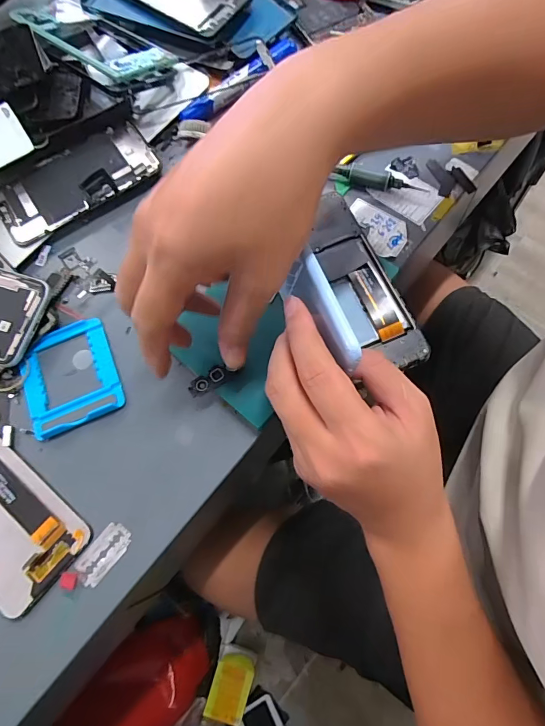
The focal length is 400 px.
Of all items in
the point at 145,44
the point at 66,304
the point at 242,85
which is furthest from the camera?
the point at 145,44

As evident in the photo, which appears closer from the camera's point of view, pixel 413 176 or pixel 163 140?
pixel 413 176

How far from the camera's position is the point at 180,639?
0.788m

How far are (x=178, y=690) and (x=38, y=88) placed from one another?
3.036ft

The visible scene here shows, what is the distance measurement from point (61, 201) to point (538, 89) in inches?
14.71

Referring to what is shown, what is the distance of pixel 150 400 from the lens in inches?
12.14

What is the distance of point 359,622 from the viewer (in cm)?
47.5

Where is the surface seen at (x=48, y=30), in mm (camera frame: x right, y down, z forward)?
(-216, -323, 413)

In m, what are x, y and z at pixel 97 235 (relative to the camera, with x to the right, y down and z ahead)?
(-0.155, -0.114, 0.370)

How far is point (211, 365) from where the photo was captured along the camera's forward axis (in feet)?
0.981

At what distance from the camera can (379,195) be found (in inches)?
13.85

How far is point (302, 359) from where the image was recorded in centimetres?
21.5

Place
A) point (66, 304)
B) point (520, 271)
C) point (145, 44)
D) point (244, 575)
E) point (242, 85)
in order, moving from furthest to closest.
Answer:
point (520, 271) > point (244, 575) > point (145, 44) > point (242, 85) > point (66, 304)

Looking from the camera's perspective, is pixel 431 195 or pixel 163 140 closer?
pixel 431 195

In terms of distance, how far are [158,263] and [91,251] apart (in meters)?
0.203

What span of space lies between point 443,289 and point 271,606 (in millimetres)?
516

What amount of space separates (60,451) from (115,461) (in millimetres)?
43

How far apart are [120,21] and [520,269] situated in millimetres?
1070

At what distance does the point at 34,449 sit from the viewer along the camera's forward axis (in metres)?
0.305

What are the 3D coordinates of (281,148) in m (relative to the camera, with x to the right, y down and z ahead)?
(0.004, -0.094, 0.179)

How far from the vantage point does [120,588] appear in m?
0.265

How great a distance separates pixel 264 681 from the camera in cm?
81.5

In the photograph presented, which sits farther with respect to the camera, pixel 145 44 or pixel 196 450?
pixel 145 44
